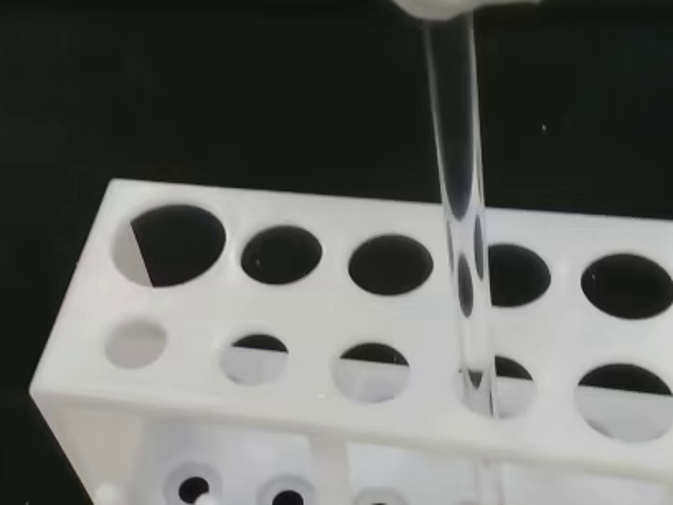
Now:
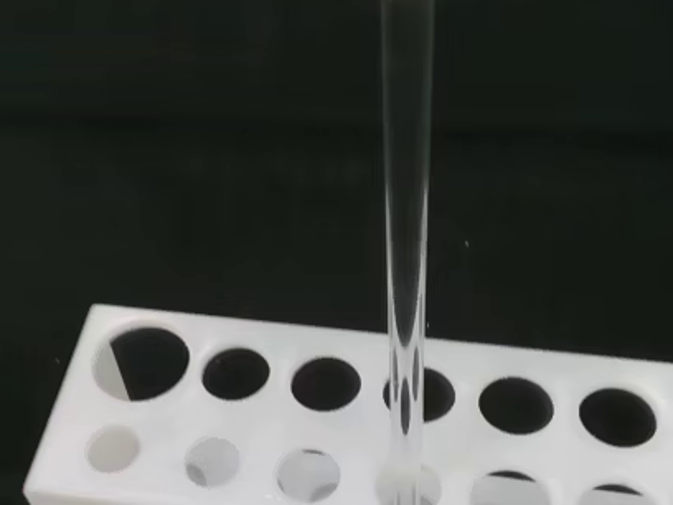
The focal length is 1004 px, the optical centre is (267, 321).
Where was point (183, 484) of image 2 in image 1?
[219, 382]
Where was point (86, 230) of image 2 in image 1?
[109, 123]
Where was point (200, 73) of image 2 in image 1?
out of view
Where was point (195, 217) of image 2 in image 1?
[231, 106]
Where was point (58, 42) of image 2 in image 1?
out of view
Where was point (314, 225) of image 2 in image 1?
[367, 112]
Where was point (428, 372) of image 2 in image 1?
[514, 250]
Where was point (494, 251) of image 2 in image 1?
[576, 136]
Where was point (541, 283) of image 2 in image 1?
[634, 170]
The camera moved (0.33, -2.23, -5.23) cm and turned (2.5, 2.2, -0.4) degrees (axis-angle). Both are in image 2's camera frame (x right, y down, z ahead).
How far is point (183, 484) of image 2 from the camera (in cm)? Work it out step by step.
Match in image 1: (219, 382)
Lens distortion: small
With the camera's turn undone = (219, 382) rotated by (-2.5, -2.2, 0.4) degrees = (179, 426)
Parallax in y = 426 − 484 = -58 px
Pixels from centre = 426 − 321 = 105 px
Depth = (focal length × move down − pixels from centre × move ahead) / parallax = (1004 × (-2.23) − 105 × (-5.23)) / (-58) = (-2238.92 − (-549.15)) / (-58) = -1689.77 / (-58) = 29.1 cm
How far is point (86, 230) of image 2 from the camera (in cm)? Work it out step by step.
Match in image 1: (109, 123)
Lens distortion: small
With the camera's turn undone = (109, 123) rotated by (-2.5, -2.2, 0.4) degrees = (72, 166)
Parallax in y = 166 − 230 = -64 px
Pixels from centre = 166 − 321 = -155 px
Depth = (focal length × move down − pixels from centre × move ahead) / parallax = (1004 × (-2.23) − (-155) × (-5.23)) / (-64) = (-2238.92 − 810.65) / (-64) = -3049.57 / (-64) = 47.6 cm
